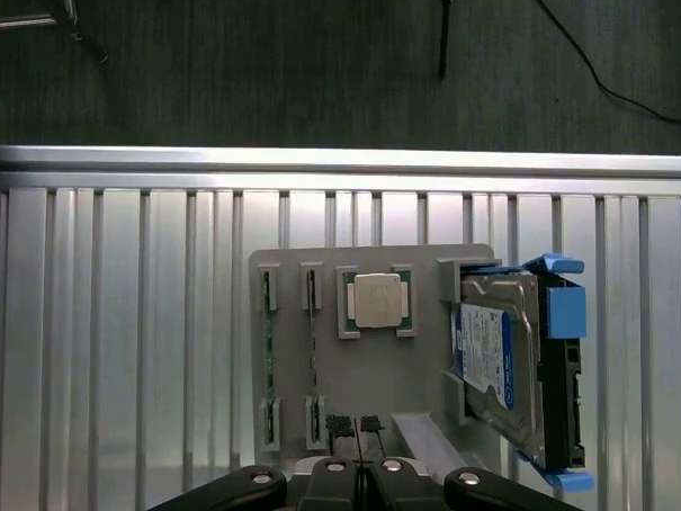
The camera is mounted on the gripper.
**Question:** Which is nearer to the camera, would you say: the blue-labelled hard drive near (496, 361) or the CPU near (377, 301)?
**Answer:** the blue-labelled hard drive

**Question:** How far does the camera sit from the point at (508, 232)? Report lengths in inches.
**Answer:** 15.5 inches

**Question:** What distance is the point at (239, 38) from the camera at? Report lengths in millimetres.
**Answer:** 1243 millimetres

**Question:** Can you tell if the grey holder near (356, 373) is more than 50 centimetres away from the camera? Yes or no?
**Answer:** no

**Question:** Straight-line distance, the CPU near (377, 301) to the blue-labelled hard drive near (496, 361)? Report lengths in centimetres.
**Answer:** 11.0 centimetres

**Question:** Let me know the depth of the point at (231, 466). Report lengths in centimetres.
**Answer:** 36.7 centimetres

